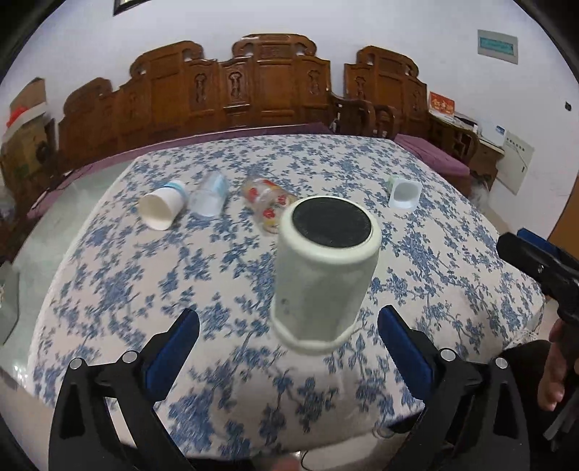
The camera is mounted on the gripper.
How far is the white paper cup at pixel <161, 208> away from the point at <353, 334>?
33.0cm.
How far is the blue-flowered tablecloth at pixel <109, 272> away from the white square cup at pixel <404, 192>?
53.4cm.
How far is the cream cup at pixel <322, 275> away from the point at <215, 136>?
121.2cm.
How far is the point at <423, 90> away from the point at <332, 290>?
186.3cm.
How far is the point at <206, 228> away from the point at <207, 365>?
21.8cm.
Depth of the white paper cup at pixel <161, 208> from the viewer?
31.5cm.
